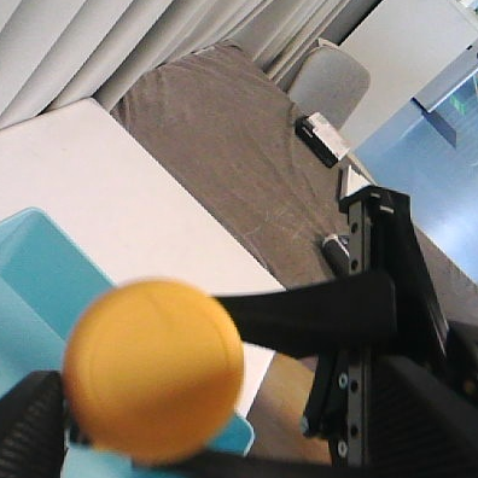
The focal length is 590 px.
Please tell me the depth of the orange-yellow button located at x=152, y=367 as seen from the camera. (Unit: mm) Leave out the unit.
122
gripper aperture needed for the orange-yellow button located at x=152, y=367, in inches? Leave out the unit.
1.5
